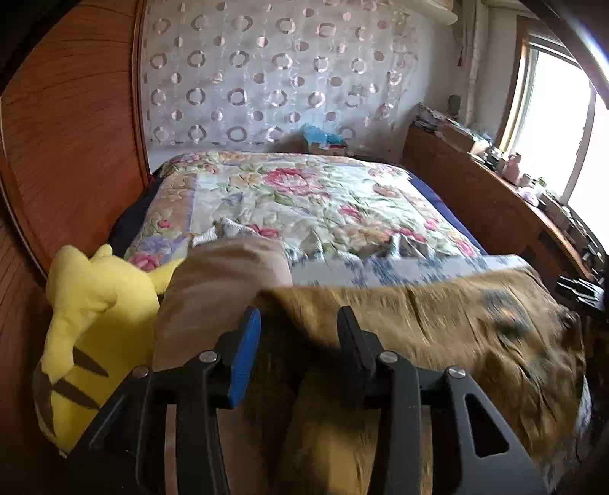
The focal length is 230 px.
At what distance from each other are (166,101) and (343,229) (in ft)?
5.487

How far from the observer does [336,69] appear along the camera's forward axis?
139.9cm

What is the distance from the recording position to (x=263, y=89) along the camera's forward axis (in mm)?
1441

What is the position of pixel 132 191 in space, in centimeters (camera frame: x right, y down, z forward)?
(-66.7, -26.1, 74.9)

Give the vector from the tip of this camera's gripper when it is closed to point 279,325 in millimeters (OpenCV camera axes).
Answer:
(-14, 15, 35)

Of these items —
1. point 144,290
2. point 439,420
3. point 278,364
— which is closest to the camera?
point 439,420

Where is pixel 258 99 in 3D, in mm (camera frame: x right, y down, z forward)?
(-306, -1196, 1487)

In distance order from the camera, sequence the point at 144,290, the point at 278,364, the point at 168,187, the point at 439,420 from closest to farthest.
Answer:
the point at 439,420, the point at 278,364, the point at 144,290, the point at 168,187

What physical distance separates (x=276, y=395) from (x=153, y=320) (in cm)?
30.4

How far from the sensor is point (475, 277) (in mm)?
288

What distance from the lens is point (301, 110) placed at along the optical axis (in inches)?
64.15

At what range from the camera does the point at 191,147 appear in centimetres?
162.7

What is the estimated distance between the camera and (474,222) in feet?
4.323

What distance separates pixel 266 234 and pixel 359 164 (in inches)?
34.28

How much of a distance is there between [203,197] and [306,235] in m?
0.419

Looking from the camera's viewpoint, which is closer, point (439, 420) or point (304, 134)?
point (439, 420)

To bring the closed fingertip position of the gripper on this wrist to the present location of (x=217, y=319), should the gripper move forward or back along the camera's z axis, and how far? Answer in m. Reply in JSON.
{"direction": "forward", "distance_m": 0.040}

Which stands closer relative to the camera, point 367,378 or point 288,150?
point 367,378

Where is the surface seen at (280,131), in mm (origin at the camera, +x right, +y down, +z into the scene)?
(-146, -1013, 1715)

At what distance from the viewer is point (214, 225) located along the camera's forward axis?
0.709 metres

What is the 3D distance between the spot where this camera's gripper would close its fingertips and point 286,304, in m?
0.033

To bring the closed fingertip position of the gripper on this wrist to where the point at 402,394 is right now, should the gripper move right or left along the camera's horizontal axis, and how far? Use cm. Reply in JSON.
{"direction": "right", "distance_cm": 3.2}

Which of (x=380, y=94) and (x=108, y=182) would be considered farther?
(x=380, y=94)

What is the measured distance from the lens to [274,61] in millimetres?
1289

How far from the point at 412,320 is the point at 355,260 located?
11.3 centimetres

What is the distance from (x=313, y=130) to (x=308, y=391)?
1.935 m

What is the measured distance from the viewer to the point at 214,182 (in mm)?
917
